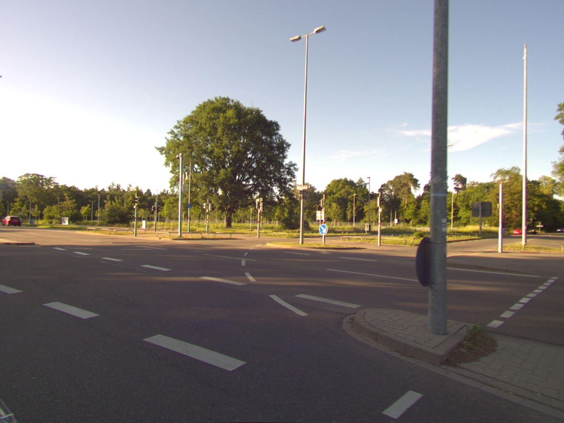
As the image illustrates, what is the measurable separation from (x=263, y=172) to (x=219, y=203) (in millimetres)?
9776

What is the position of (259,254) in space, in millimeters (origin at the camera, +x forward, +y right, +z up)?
(14787, -970, -1752)

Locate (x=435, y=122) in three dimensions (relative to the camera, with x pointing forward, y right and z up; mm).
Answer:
(4398, 1851, 1054)

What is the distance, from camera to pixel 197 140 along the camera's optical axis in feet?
161

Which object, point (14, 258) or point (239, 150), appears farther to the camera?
point (239, 150)

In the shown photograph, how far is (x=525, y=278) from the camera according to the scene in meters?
9.65

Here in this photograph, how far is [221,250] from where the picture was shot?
16239mm

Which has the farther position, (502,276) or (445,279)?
(502,276)

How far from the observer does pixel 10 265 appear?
1033 cm

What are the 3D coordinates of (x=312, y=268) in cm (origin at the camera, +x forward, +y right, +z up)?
(1053, 88, -163)

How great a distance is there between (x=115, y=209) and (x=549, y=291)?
2254 inches

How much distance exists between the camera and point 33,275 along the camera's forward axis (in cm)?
848

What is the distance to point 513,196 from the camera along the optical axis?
8091cm

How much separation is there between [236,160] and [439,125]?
4506 centimetres

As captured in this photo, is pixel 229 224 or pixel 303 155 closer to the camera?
pixel 303 155

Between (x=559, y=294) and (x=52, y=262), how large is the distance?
13.5 meters

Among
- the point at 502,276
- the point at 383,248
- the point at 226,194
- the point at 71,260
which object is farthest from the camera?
the point at 226,194

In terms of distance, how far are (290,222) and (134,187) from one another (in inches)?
1022

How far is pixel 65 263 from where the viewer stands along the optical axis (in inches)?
434

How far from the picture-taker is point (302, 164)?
67.3 feet

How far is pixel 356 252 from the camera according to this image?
17.7 metres

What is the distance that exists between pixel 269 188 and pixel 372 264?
45.3m

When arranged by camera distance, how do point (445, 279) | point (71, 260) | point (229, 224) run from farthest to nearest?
point (229, 224) → point (71, 260) → point (445, 279)
